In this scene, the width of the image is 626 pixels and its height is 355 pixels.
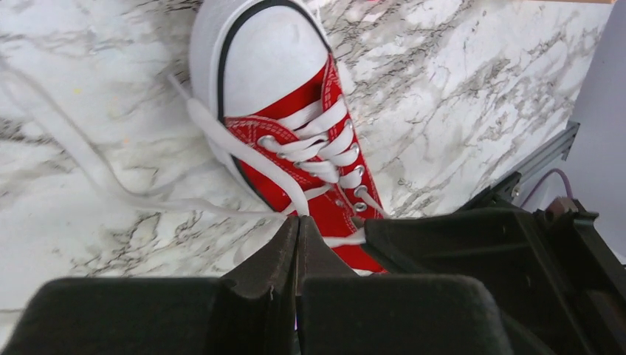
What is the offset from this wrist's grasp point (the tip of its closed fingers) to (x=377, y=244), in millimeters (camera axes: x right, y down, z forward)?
(40, 15, 21)

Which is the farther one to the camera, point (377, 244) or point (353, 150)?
point (353, 150)

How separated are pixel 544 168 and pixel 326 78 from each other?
660 mm

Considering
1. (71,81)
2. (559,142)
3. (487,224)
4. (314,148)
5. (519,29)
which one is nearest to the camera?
(71,81)

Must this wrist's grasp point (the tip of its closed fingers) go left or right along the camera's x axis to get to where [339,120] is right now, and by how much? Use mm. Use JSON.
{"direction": "right", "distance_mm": 21}

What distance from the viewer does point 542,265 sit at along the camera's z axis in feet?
0.470

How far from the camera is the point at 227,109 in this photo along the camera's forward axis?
162 millimetres

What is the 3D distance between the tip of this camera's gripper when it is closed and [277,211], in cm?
7.7

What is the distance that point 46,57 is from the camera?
139 mm

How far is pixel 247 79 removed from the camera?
0.154 metres

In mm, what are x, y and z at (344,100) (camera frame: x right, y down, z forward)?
(17, -48, 189)

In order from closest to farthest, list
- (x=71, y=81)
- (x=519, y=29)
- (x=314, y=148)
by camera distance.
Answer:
(x=71, y=81) → (x=314, y=148) → (x=519, y=29)

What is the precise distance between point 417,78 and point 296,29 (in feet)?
0.579

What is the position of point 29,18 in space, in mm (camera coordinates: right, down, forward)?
(-118, -67, 131)

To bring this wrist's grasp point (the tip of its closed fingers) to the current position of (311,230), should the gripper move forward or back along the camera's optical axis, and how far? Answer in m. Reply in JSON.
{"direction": "back", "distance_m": 0.028}

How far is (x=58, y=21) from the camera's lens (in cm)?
13.6

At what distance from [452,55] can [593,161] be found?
0.559 m

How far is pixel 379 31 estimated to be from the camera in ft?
0.799

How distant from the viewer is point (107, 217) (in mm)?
184

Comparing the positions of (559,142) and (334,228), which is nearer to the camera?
(334,228)

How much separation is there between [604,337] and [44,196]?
25.4cm

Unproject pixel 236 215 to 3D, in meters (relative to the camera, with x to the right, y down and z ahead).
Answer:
(-0.060, 0.025, 0.239)

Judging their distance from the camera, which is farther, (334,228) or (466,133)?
(466,133)

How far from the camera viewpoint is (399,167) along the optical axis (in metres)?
0.341

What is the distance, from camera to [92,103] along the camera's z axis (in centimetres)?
15.6

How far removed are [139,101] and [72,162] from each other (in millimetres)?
45

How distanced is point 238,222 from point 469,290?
0.737 ft
